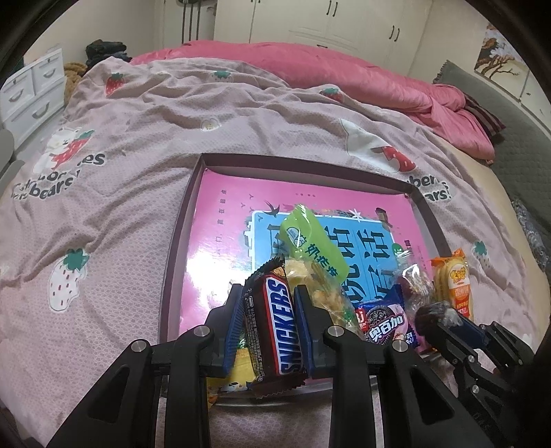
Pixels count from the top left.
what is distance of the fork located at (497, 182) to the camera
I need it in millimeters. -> The camera can't see the fork from here.
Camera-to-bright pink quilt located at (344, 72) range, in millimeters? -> Depth: 490 mm.
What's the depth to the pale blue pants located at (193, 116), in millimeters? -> I'd need a view that shows the pale blue pants, and this one doesn't.
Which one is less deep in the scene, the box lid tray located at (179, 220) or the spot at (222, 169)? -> It's the box lid tray located at (179, 220).
